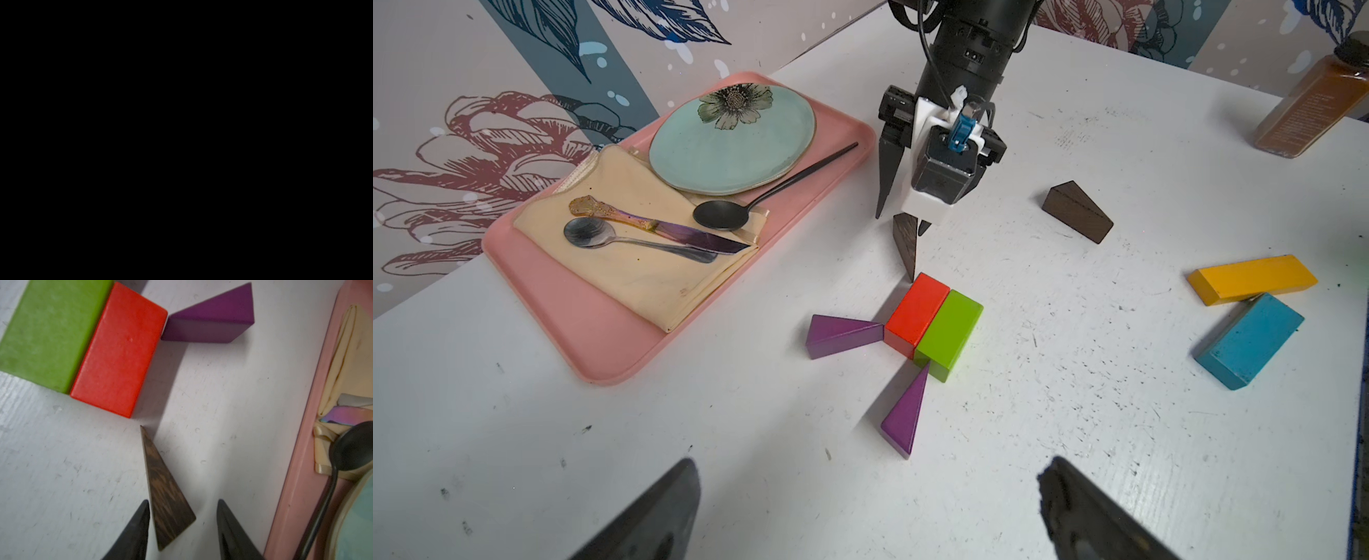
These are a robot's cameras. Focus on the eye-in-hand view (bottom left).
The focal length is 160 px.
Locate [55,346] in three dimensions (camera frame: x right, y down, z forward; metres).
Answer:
(-0.059, -0.031, 0.069)

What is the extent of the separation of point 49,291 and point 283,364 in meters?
0.175

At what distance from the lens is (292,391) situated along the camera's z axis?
155mm

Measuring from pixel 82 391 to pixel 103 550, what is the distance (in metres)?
0.097

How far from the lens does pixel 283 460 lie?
0.151 m

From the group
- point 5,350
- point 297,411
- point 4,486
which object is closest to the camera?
point 5,350

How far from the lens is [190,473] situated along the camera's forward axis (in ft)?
0.400

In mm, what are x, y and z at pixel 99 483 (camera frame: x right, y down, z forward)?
(-57, 38, 102)

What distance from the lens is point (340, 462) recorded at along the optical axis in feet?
0.522

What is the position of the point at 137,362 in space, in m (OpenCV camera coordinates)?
(-0.026, -0.028, 0.080)

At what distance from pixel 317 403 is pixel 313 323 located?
80 mm

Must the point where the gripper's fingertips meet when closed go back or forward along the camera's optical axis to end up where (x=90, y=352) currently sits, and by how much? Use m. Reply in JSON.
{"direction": "back", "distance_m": 0.022}

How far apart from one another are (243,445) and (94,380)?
119mm

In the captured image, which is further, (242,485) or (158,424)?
(242,485)

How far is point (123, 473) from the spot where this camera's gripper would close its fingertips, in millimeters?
46

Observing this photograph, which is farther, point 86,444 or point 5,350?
point 86,444

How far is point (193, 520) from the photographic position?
9.2cm

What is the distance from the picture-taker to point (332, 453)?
0.158 meters

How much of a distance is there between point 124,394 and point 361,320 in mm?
220

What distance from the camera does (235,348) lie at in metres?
0.134

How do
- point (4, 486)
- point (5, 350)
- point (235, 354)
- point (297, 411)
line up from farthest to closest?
point (297, 411)
point (235, 354)
point (4, 486)
point (5, 350)

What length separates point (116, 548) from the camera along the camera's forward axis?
0.202ft

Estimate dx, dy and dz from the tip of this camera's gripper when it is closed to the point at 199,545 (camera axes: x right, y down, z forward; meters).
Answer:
(0.011, 0.043, 0.029)

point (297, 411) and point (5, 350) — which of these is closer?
point (5, 350)

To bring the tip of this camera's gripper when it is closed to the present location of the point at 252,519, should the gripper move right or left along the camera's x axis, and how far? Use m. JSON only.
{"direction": "right", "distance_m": 0.059}

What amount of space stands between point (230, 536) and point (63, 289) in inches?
5.05

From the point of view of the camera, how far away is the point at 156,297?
113 mm
